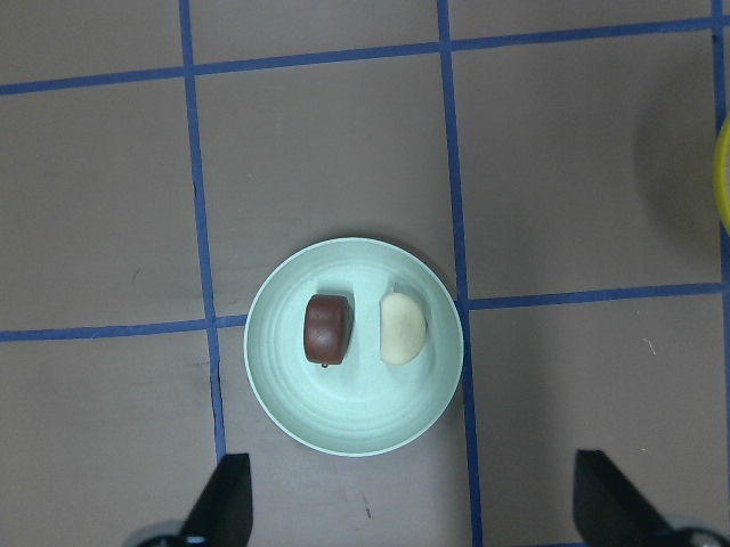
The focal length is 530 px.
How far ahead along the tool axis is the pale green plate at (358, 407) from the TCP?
Looks like 338 mm.
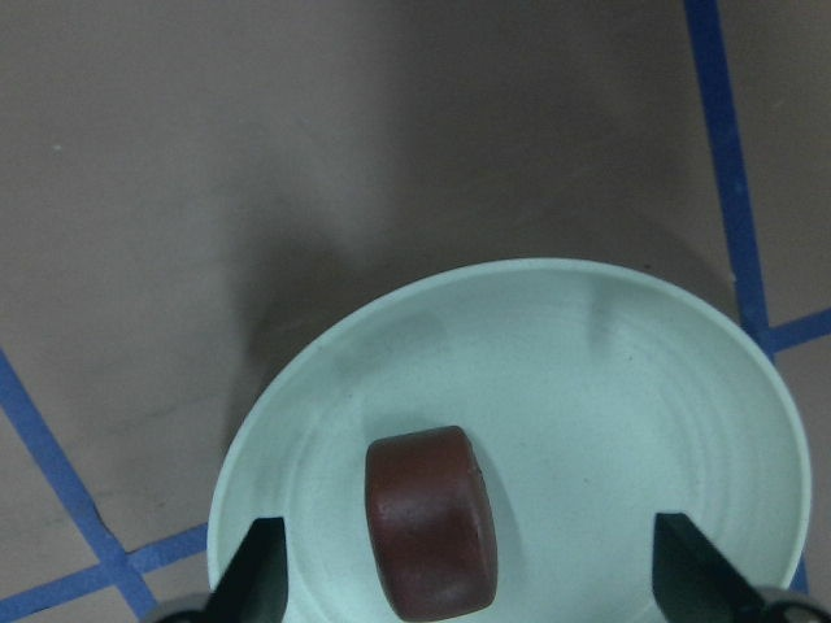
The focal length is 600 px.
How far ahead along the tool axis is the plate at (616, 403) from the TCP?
Looks like 53 mm.
